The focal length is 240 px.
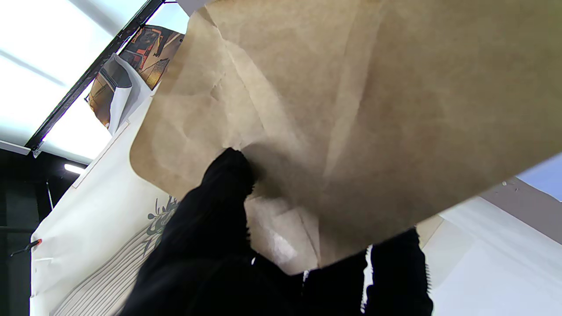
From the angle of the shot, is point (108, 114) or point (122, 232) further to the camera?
point (108, 114)

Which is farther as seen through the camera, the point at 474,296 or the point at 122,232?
the point at 122,232

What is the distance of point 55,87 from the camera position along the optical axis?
295.1 cm

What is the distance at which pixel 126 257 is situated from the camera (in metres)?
0.762

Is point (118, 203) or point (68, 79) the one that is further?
point (68, 79)

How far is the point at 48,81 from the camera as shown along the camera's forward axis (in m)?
2.858

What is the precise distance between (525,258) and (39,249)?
1528 millimetres

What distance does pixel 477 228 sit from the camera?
0.401m

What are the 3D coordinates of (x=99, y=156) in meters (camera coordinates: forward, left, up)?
(1.138, 0.821, 0.028)

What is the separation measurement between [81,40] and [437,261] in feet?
13.009

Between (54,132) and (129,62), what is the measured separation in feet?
4.505

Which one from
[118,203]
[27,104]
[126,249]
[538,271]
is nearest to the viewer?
[538,271]

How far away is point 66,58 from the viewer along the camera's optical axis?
2.869 metres

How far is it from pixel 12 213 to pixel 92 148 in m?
1.245

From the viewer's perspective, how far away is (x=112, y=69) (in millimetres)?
3076

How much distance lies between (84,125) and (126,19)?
1.539 meters

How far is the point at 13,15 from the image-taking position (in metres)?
2.303

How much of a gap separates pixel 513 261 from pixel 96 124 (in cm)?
410.9

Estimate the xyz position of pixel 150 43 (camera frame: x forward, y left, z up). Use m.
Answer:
(3.140, 1.594, 1.563)

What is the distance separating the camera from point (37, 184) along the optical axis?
10.137 ft

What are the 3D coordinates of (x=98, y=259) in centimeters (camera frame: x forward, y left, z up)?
(81.5, 59.4, -33.3)

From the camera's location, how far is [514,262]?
36.5 cm

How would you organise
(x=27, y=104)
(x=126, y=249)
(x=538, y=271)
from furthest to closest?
1. (x=27, y=104)
2. (x=126, y=249)
3. (x=538, y=271)
